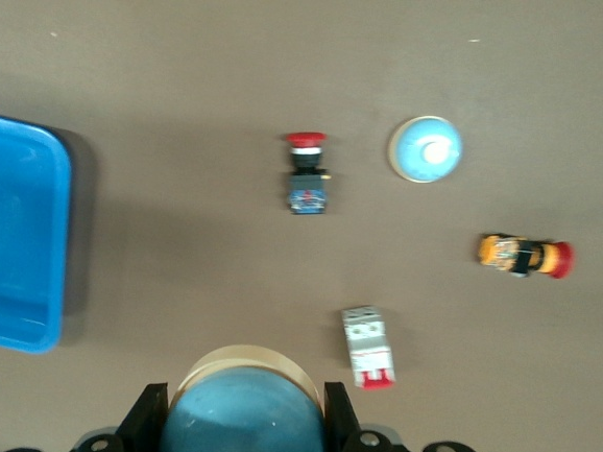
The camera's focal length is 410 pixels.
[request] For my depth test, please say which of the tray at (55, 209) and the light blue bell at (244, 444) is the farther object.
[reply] tray
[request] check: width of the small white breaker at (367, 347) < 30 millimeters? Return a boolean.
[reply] False
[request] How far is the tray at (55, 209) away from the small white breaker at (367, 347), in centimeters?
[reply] 35
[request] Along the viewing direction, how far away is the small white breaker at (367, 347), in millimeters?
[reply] 411
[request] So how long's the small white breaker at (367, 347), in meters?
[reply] 0.09
